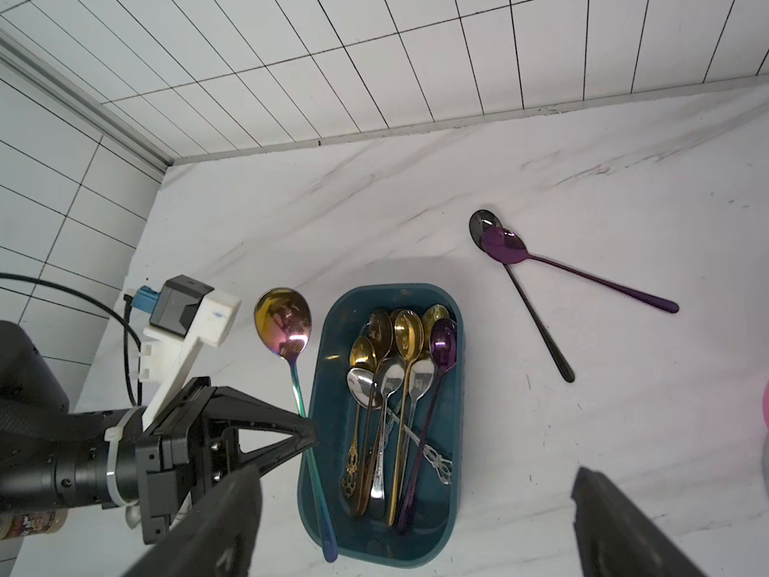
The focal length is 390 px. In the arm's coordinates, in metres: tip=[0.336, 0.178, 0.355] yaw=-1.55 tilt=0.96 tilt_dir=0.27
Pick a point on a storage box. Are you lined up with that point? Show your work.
Storage box: pixel (390, 549)
Where the gripper would land, going straight down: (530, 481)
Error right in the image ≈ -0.130 m
Error up in the image ≈ -0.053 m
Image right, in the arm's axes = (cos(yaw), sin(yaw)) = (cos(-1.55), sin(-1.55)) = (0.021, -1.000)
Image up, in the arm's axes = (-sin(yaw), cos(yaw)) = (1.000, 0.021)
Move = error right × image right + error up × image up = -0.130 × (0.021, -1.000) + (-0.053) × (1.000, 0.021) = (-0.056, 0.129) m
New position = tip + move = (0.336, 0.178) + (-0.056, 0.129) = (0.280, 0.307) m
Length of the move = √((-0.056)² + 0.129²) = 0.141 m
Lined up (within 0.02 m)? 0.141 ≥ 0.02, so no
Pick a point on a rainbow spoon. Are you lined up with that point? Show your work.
Rainbow spoon: pixel (284, 321)
Where the gripper would land, going straight down: (530, 481)
Error right in the image ≈ -0.156 m
Error up in the image ≈ 0.104 m
Image right, in the arm's axes = (cos(yaw), sin(yaw)) = (cos(-1.55), sin(-1.55)) = (0.021, -1.000)
Image up, in the arm's axes = (-sin(yaw), cos(yaw)) = (1.000, 0.021)
Move = error right × image right + error up × image up = -0.156 × (0.021, -1.000) + 0.104 × (1.000, 0.021) = (0.101, 0.158) m
New position = tip + move = (0.336, 0.178) + (0.101, 0.158) = (0.437, 0.336) m
Length of the move = √(0.101² + 0.158²) = 0.188 m
Lined up (within 0.02 m)? 0.188 ≥ 0.02, so no
